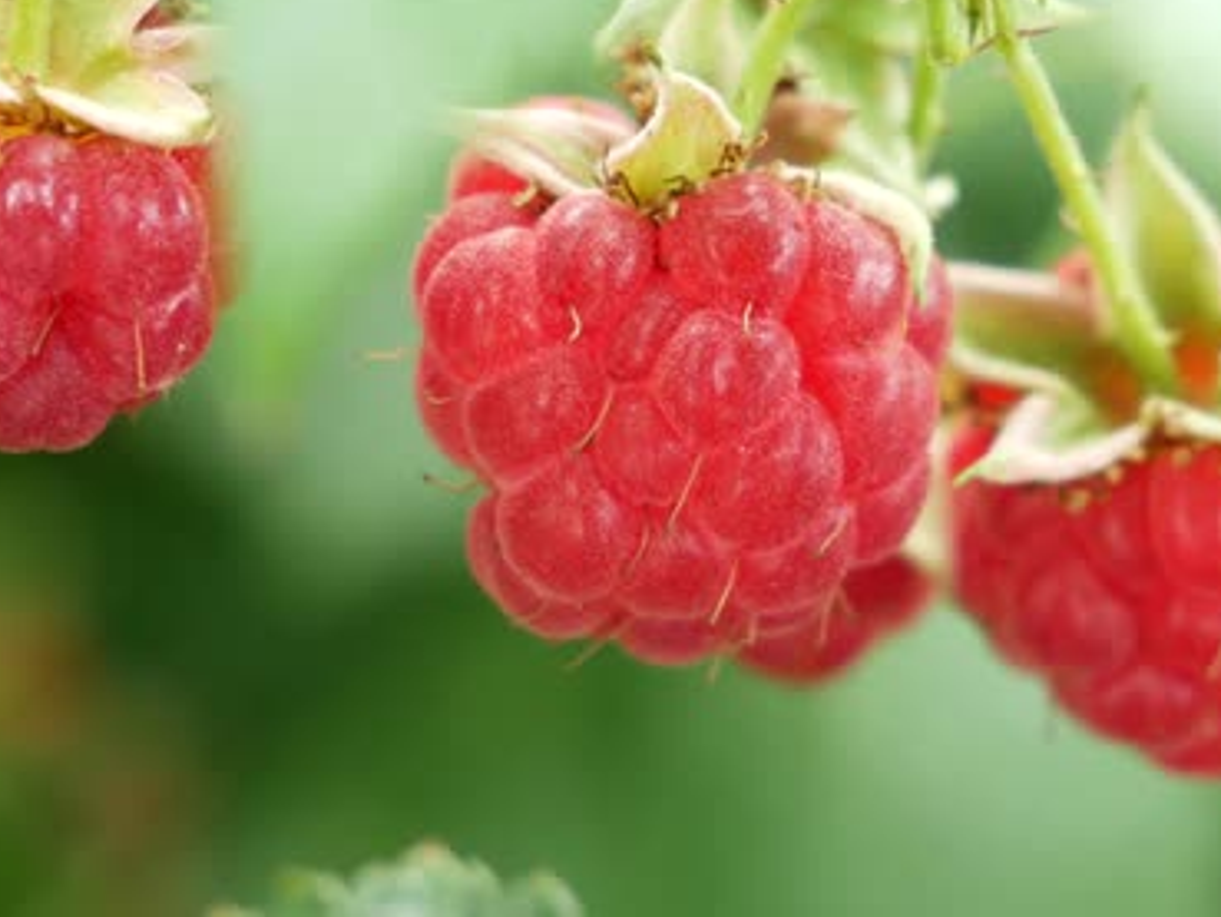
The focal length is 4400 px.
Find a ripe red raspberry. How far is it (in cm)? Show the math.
Position in the image: (679, 408)
Endpoints: (415, 269), (904, 534)
Size in pixels = √((904 − 415)² + (534 − 269)²) = 556 px
Real size ≈ 1.9 cm
Depth = focal length × real size ÷ size in pixels = 4400 × 1.9 ÷ 556 = 15.0 cm
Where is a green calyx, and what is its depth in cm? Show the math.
Position in the image: (676, 157)
Endpoints: (468, 114), (928, 216)
Size in pixels = √((928 − 468)² + (216 − 114)²) = 471 px
Real size ≈ 1.6 cm
Depth = focal length × real size ÷ size in pixels = 4400 × 1.6 ÷ 471 = 14.9 cm
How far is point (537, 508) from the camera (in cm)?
14.9
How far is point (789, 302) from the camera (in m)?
0.15
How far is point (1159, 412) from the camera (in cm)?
16.9
